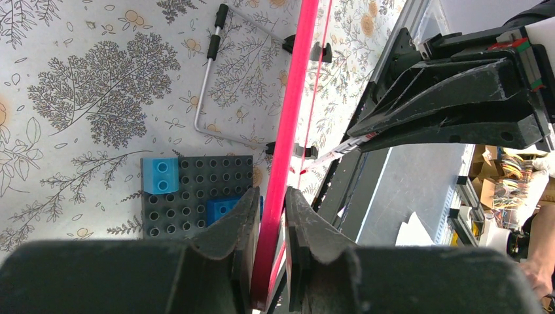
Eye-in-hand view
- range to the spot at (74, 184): 23.9 cm
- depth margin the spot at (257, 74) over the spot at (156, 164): 10.9 cm
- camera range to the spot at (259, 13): 35.6 cm
